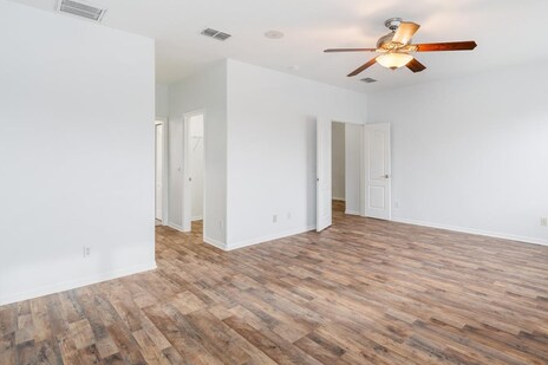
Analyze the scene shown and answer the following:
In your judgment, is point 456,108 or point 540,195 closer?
point 540,195

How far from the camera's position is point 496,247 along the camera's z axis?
4.42 m

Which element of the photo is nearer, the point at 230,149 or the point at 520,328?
the point at 520,328

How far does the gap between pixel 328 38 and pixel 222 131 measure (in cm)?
204

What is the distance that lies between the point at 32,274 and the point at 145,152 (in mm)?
1564

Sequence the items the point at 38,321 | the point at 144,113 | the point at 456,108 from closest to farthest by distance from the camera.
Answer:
the point at 38,321 → the point at 144,113 → the point at 456,108

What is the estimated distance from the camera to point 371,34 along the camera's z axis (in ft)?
10.9

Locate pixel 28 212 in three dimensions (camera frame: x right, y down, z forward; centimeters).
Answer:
(-233, 26, 316)

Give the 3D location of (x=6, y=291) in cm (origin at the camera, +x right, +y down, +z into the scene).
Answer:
(-243, 97, 310)

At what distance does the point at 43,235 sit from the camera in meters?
3.24

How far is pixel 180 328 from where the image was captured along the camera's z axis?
8.47 ft

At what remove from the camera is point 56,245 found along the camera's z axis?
3.32 metres

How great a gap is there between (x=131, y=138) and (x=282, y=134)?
2.37 metres

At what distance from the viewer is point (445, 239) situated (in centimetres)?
492

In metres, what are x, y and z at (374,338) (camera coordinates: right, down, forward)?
(0.77, 1.16, 2.33)

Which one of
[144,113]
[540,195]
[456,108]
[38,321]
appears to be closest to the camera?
[38,321]

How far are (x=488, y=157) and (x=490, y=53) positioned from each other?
1.85 meters

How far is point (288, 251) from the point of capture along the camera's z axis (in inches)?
178

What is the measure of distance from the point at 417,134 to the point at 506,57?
6.73 ft

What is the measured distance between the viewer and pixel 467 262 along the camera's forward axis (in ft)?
12.5

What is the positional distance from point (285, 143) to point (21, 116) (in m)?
3.37

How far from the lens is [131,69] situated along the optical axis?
363cm

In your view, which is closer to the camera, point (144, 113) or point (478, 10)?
point (478, 10)
